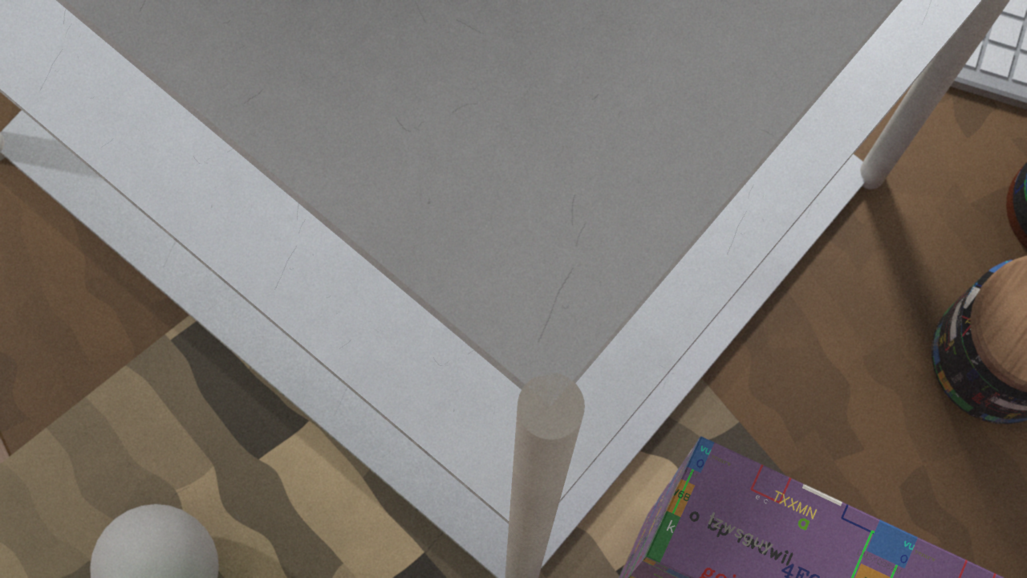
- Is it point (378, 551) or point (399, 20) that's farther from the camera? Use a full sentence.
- Of the pair point (378, 551) and point (399, 20), the one farther out is point (378, 551).
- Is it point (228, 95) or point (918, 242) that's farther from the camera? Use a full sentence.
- Of the pair point (228, 95) and point (918, 242), the one farther out is point (918, 242).
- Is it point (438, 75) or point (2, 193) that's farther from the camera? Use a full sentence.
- Of the pair point (438, 75) and point (2, 193), the one farther out is point (2, 193).
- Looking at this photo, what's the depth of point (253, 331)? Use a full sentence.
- The camera sees point (253, 331) at a depth of 1.082m.
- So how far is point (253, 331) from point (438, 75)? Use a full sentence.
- The vector from point (253, 331) to point (438, 75) has a length of 0.623m.
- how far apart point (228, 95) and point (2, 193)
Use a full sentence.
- Between point (228, 95) and point (2, 193), the distance is 0.673m.
